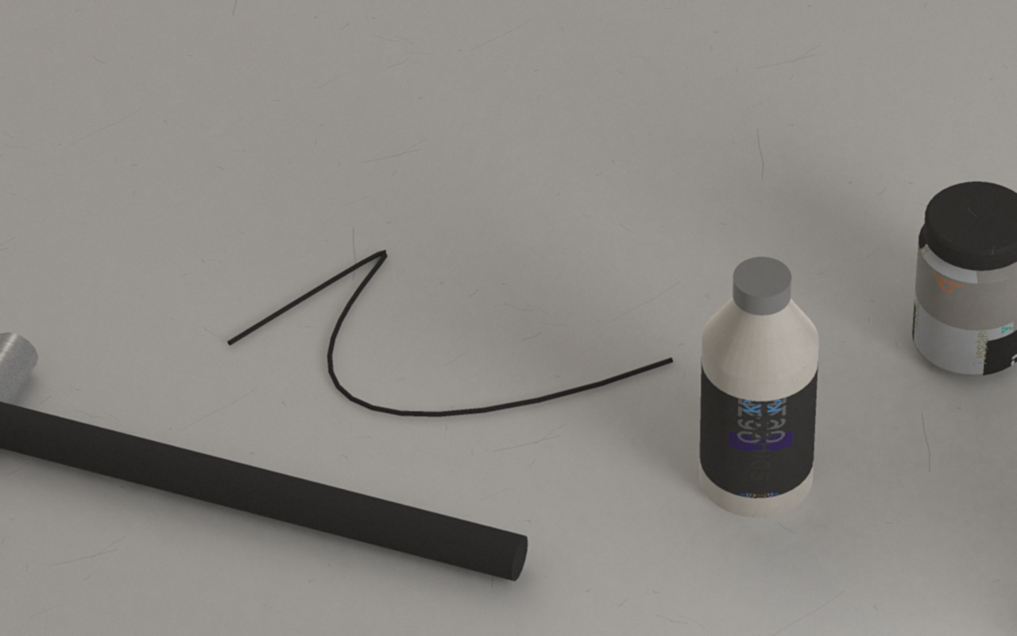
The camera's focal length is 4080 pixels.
Prompt: Quick sanity check: the jar at pixel (968, 280) more than 1.5 metres out from the camera?
Response: yes

Prompt: How much is the distance from the surface at (523, 2) to the jar at pixel (968, 280)?
Response: 0.41 metres

Prompt: Along the viewing direction, how far away is the bottle at pixel (758, 395)?
Response: 2.10 metres

Prompt: Estimate depth: the surface at (789, 348).
Response: 2.10 metres

